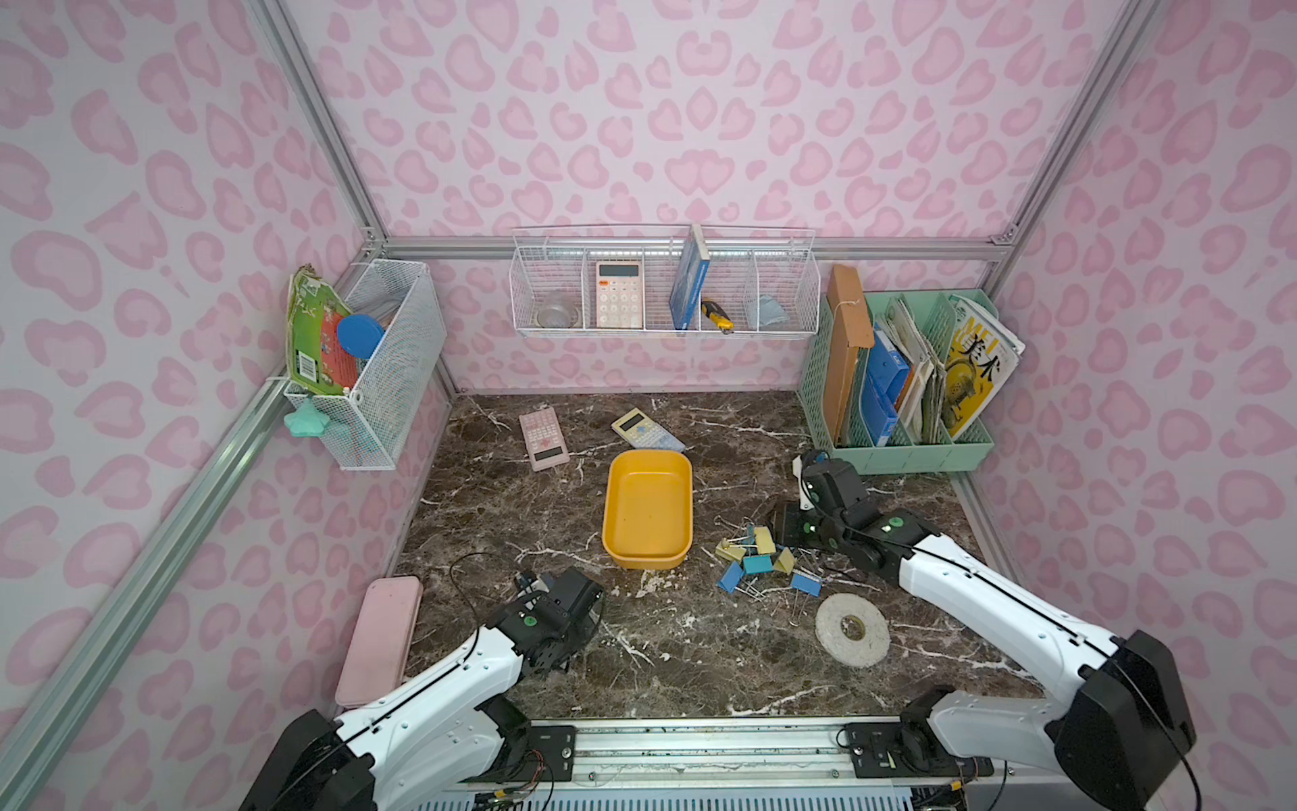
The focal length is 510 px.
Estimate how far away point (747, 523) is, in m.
0.991
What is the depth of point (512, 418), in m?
1.185
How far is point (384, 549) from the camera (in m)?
1.003
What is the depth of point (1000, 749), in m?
0.548
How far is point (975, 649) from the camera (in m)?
0.843
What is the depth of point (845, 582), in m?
0.922
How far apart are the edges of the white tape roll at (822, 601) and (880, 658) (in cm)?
12.0
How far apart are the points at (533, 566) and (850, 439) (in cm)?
71.8
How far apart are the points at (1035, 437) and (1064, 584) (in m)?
0.265
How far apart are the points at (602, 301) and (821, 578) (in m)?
0.654
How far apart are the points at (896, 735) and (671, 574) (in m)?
0.423
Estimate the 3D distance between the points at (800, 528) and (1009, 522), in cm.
57.1
